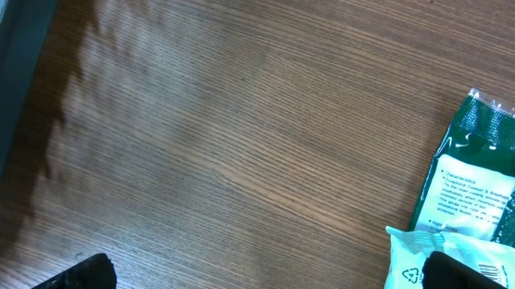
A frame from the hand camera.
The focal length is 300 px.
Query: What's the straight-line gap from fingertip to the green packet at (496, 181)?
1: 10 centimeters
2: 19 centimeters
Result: 2
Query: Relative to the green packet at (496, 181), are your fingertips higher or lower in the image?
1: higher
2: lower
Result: 2
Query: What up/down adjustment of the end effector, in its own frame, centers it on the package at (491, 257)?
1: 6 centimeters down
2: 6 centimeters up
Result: 1
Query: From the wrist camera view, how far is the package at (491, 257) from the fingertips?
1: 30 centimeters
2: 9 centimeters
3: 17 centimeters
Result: 3
